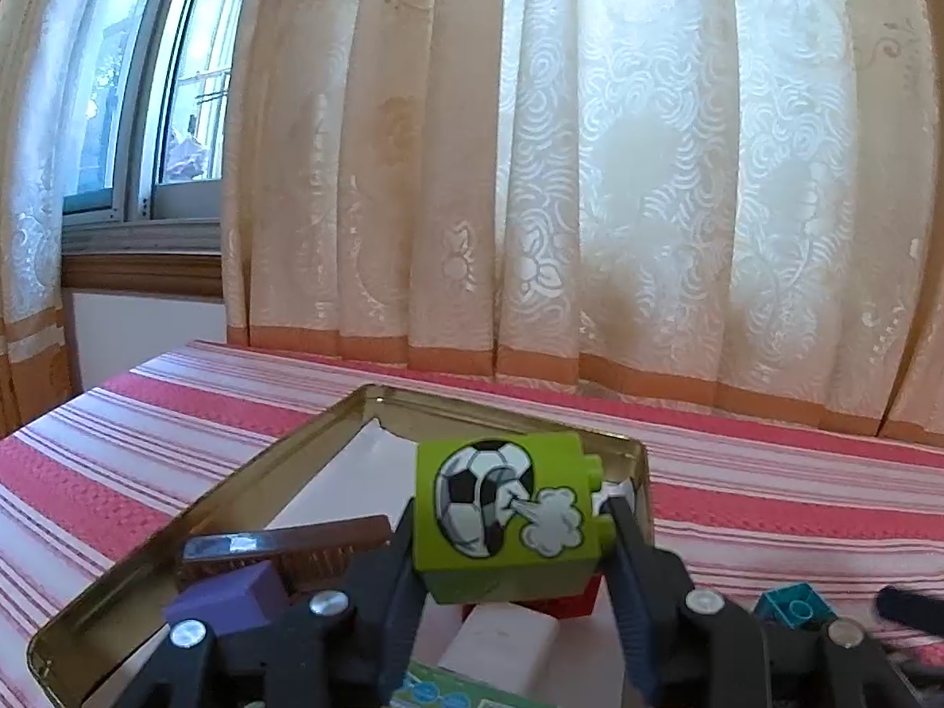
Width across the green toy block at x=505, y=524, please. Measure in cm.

3.7

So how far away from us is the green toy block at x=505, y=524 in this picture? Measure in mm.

98

